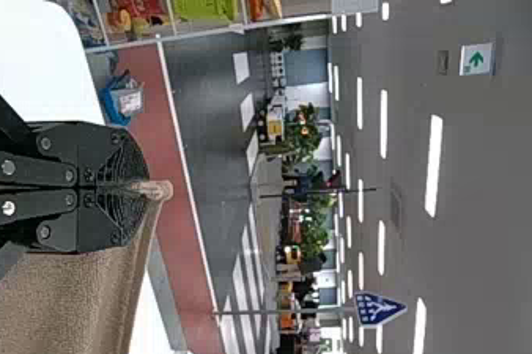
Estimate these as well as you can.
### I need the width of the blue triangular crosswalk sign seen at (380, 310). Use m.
About 0.50 meters.

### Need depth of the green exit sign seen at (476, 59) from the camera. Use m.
About 2.69 meters.

